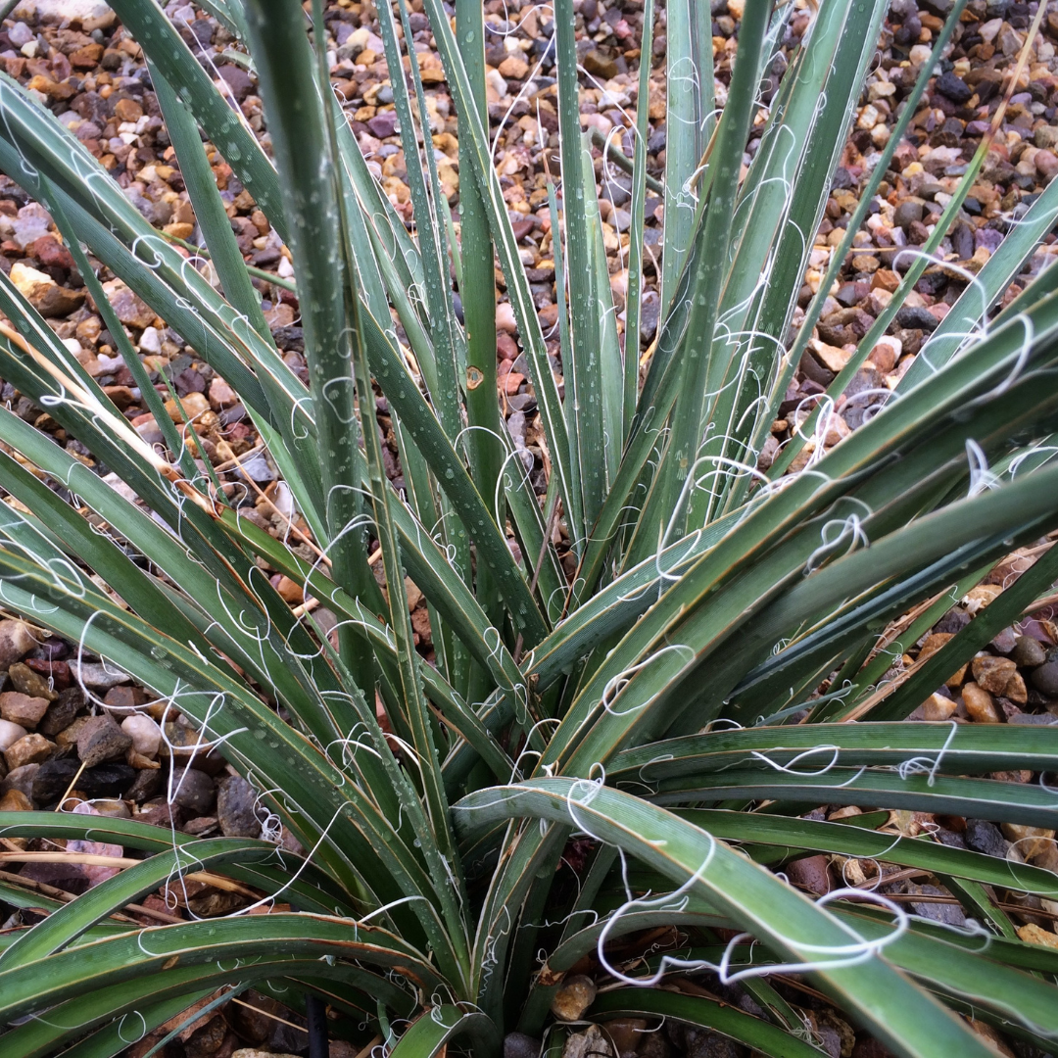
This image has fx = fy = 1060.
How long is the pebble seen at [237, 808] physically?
2.9 centimetres

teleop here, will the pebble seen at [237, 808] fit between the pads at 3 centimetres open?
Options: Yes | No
Yes

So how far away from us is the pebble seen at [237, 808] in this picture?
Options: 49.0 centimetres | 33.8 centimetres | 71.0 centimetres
49.0 centimetres

